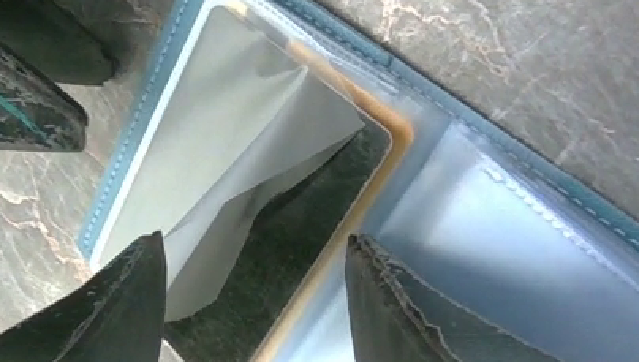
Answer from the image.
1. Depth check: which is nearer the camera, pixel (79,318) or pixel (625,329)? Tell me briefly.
It looks like pixel (79,318) is nearer.
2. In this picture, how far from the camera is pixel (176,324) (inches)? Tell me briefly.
I'd say 6.9 in.
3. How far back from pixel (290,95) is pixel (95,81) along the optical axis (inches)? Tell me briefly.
Estimated 1.7 in.
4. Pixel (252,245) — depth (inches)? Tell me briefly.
Approximately 6.4 in.
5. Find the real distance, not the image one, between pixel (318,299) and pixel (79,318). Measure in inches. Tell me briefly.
Close to 2.8 in.
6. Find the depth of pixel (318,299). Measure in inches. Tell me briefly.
About 6.2 in.
